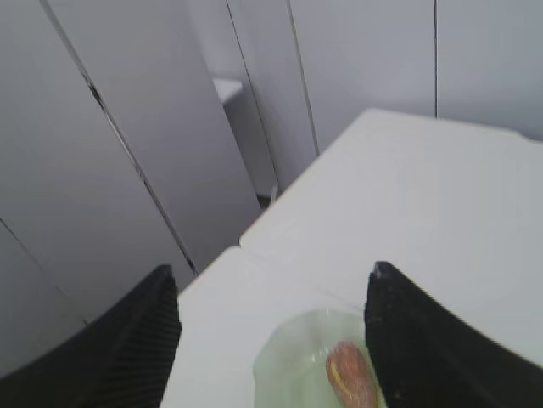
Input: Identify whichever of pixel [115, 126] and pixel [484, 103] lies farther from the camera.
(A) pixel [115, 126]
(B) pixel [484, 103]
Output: (A)
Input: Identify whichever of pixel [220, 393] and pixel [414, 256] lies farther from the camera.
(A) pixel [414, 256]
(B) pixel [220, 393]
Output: (A)
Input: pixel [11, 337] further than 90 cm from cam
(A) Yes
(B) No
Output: (A)
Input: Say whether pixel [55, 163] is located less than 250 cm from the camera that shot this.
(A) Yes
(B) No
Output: (A)
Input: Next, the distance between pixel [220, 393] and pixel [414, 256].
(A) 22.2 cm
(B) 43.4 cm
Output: (B)
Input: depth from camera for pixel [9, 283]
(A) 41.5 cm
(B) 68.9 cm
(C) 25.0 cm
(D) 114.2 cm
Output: (D)
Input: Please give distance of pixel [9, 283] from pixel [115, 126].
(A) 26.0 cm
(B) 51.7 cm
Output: (B)
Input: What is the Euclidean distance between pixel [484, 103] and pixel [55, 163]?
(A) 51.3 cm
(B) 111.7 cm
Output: (B)
